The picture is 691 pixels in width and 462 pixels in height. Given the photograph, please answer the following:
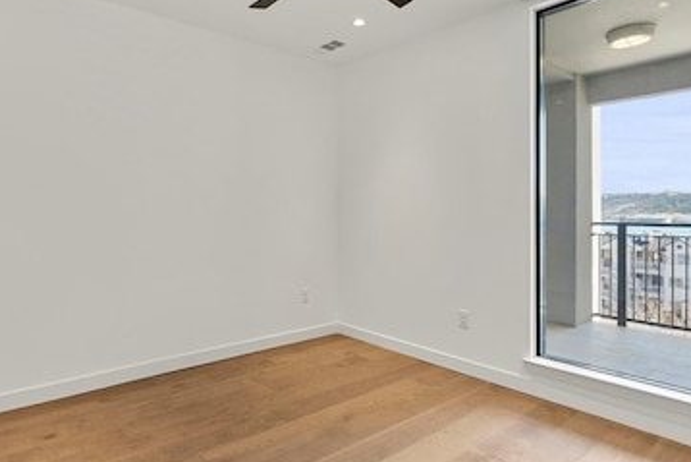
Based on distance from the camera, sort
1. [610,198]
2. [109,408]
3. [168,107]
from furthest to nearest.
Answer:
1. [610,198]
2. [168,107]
3. [109,408]

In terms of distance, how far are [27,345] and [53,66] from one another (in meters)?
1.81

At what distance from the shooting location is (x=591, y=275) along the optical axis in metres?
4.49

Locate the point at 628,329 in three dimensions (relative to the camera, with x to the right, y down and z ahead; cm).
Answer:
(233, 82, 436)

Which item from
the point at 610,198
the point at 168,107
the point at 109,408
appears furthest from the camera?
the point at 610,198

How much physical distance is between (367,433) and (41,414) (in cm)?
196

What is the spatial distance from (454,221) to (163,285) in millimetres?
2338

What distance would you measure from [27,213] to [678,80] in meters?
4.53

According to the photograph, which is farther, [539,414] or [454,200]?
[454,200]

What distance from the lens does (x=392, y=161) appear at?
4187mm

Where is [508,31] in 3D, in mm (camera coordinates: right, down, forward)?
(1117, -1432, 3410)

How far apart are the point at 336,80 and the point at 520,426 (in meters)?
3.36

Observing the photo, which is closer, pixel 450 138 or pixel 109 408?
pixel 109 408

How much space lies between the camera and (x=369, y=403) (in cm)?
306

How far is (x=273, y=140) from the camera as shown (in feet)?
13.4

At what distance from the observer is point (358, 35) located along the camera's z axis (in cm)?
382

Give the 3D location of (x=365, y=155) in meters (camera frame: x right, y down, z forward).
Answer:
(0.14, -0.73, 4.40)

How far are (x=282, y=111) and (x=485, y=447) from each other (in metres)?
3.03

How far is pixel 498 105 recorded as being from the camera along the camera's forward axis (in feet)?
11.5

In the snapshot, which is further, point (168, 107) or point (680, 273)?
point (680, 273)

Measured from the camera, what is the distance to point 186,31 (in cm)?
337

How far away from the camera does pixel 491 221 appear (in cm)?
358

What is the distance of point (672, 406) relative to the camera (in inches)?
111
